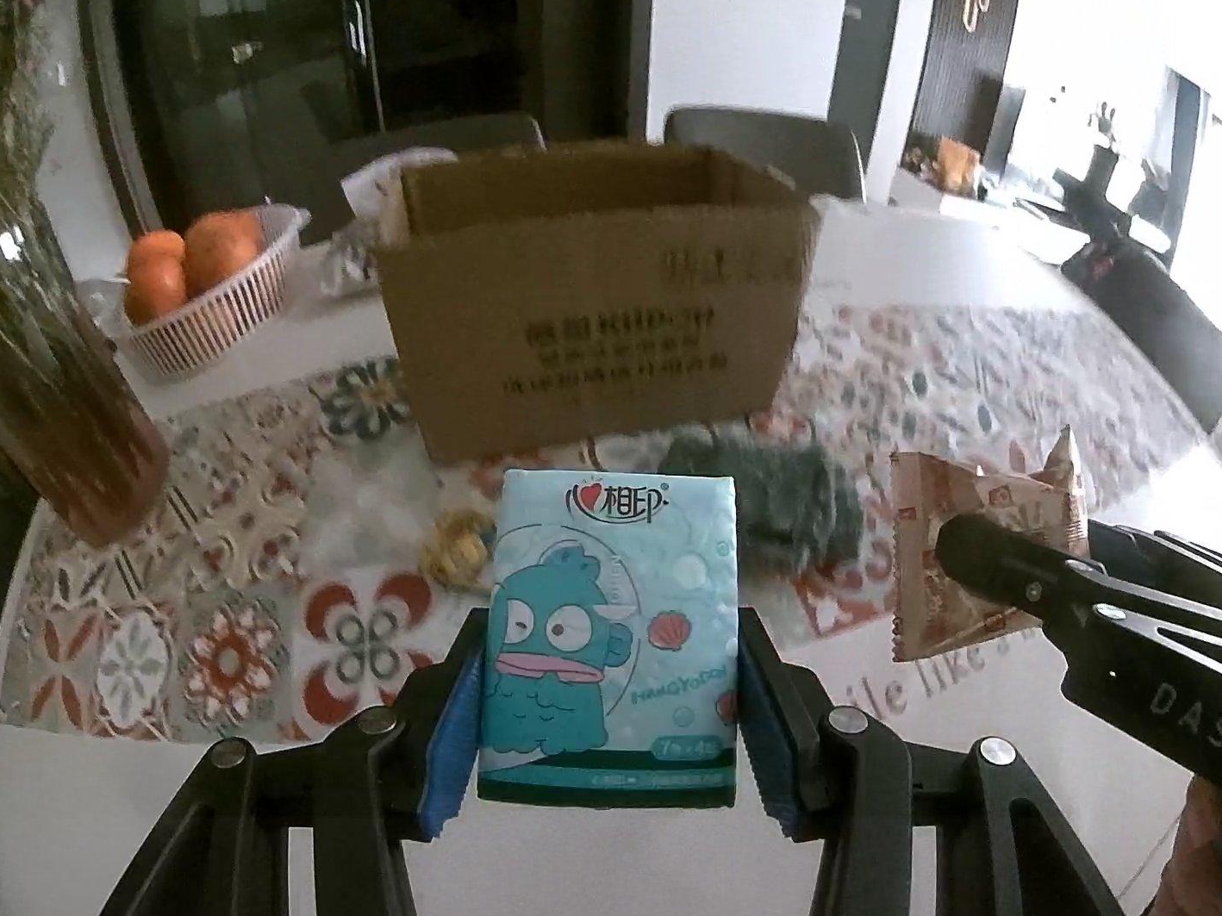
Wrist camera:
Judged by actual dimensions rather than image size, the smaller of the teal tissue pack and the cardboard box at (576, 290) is the teal tissue pack.
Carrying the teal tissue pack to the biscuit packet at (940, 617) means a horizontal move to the right in the frame.
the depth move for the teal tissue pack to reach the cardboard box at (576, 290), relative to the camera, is farther
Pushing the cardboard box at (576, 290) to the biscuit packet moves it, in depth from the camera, closer
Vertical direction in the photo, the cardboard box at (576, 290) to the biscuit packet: down.
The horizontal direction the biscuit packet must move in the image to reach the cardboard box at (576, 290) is left.
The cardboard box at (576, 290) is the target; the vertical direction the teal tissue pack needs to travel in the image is up.
